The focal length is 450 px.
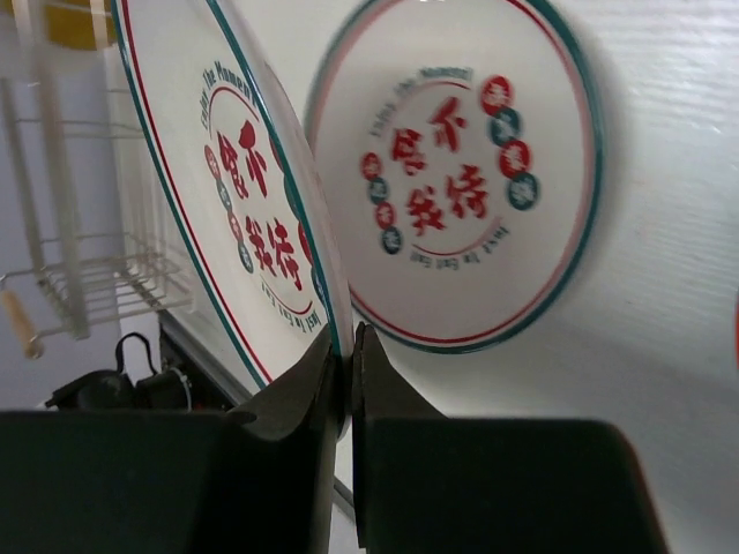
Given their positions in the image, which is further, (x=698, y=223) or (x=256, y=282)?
(x=256, y=282)

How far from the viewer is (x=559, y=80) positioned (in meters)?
0.202

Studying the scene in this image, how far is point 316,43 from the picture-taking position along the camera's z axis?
312 millimetres

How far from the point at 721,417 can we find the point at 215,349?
487 mm

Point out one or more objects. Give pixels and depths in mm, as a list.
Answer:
- flat plate (456, 173): 243 mm

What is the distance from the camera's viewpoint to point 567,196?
0.689ft

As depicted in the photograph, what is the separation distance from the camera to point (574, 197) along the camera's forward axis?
208 millimetres

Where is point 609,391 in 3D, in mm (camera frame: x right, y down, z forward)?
(114, 51, 214)

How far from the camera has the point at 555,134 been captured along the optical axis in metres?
0.208

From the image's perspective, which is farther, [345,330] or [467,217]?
[467,217]

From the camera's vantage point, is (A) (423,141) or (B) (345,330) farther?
(A) (423,141)

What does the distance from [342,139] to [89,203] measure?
1.360ft

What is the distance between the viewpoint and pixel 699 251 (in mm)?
177

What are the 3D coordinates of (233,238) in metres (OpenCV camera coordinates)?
(-0.066, -0.022, 0.218)

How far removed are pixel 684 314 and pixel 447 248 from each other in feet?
0.381

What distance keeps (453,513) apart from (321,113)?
0.303m

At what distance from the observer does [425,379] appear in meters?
0.300

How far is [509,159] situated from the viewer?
0.222 meters
